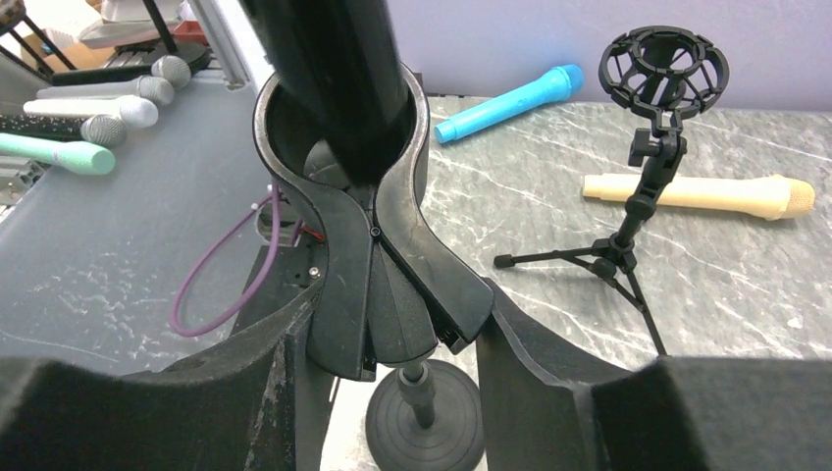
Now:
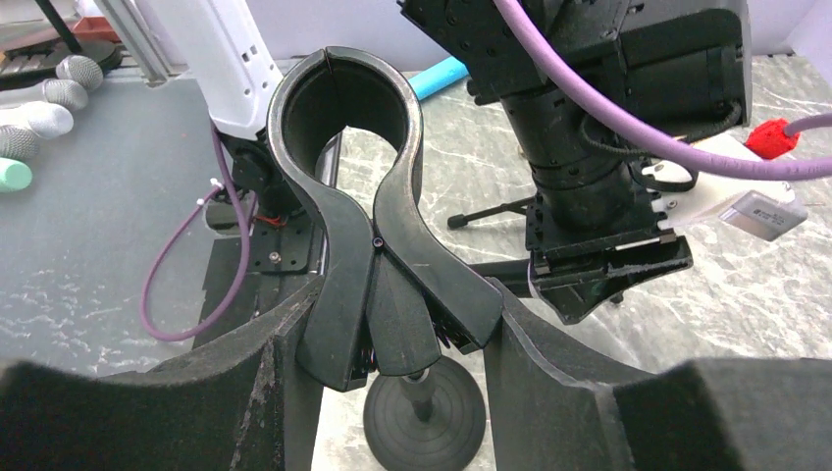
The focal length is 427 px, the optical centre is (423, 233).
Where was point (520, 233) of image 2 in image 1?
[570, 282]
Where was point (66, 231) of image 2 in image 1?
[133, 218]
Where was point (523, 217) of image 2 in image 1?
[576, 266]
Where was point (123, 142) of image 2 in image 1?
[196, 140]
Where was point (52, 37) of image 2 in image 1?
[155, 37]
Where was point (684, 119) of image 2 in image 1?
moved
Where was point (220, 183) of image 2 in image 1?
[272, 189]
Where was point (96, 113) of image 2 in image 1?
[179, 110]
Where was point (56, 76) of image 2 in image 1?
[151, 73]
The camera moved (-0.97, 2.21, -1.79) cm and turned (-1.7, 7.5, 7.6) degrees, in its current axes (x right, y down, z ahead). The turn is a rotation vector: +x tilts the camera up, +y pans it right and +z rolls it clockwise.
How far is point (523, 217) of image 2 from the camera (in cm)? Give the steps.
Match in image 1: (576, 266)
Lens distortion: small
Corrected for the turn = (576, 266) rotated by (1.7, -7.5, -7.6) degrees = (517, 236)
Disparity in y = 236 - 217 = 19 px
Pixels from centre = 236 - 233 = 3 px
Depth = (focal length · move down - pixels from centre · move ahead) / disparity = (427 · 2.21 - 3 · (-1.79)) / 19 = (943.67 - (-5.37)) / 19 = 949.04 / 19 = 49.9 cm
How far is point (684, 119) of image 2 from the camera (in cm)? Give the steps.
Match in image 1: it moved, so can't triangulate
Depth by eye ≈ 19.7 cm
